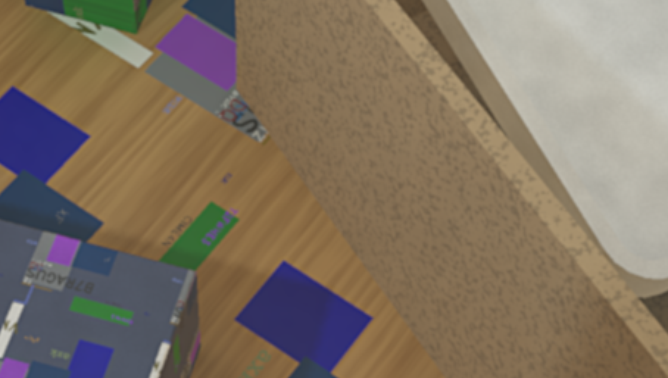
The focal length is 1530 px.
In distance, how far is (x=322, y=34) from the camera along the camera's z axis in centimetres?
61.2

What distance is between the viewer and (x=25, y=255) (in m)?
0.609

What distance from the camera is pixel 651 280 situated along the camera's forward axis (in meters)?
0.558

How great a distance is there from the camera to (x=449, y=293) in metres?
0.619

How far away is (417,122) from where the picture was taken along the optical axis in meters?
0.570

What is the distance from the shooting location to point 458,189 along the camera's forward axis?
0.564 meters
